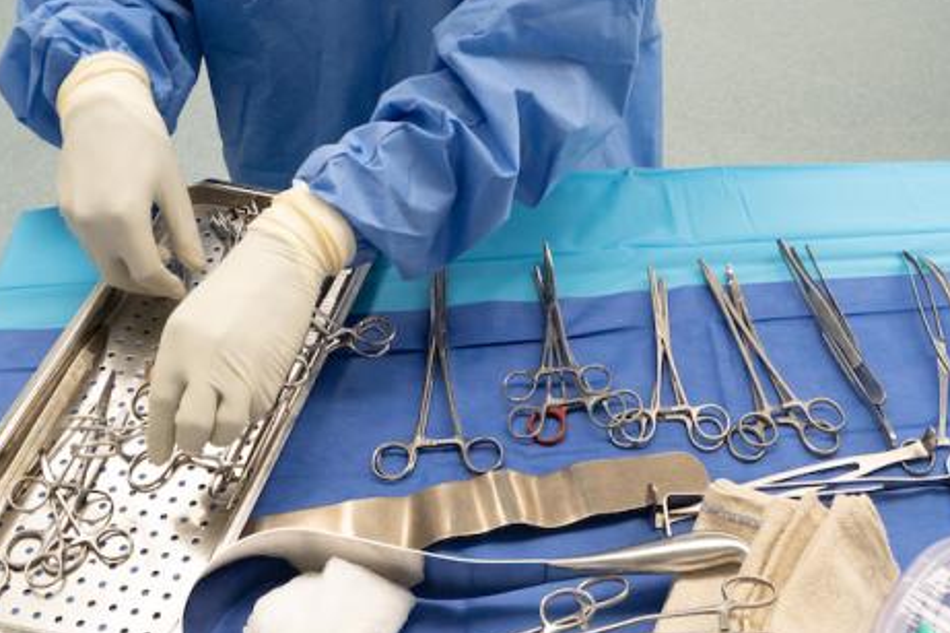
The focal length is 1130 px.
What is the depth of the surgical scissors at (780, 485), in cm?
115.5
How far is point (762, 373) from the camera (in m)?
1.216
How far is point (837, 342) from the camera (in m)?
1.297
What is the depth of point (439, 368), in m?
1.171
